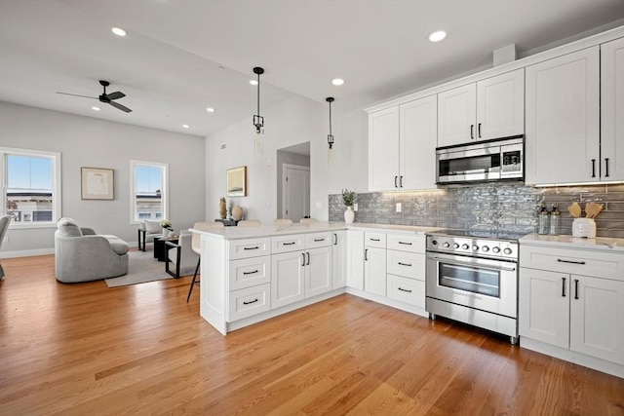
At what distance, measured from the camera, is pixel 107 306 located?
10.7ft

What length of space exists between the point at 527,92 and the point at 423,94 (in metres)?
0.99

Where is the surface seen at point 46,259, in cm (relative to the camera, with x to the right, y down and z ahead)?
(-564, 110, 588)

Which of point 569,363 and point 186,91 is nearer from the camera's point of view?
point 569,363

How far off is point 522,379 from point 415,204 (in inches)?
84.0

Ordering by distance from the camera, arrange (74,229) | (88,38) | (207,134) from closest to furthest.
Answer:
(88,38)
(74,229)
(207,134)

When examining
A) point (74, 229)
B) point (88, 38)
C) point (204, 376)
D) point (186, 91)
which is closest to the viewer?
point (204, 376)

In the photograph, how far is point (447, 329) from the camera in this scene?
8.77ft

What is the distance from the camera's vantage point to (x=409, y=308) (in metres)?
3.09

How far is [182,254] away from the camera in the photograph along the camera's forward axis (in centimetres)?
448

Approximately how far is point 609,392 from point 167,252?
5.44m

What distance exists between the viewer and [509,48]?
8.91 feet

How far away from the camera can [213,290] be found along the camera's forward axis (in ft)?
9.11

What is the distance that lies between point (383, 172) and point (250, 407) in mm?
2866

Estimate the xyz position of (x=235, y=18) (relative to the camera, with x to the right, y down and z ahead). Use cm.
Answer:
(-64, -159, 233)

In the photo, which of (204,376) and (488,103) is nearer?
(204,376)

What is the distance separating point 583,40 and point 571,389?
2.60 meters

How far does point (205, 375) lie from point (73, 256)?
3667 mm

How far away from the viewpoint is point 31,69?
14.6 ft

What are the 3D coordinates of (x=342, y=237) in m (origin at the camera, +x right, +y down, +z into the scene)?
(0.40, 0.38, 3.62)

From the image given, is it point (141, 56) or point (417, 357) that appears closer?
point (417, 357)

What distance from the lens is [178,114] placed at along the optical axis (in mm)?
6645

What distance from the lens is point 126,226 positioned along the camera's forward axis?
7484 millimetres
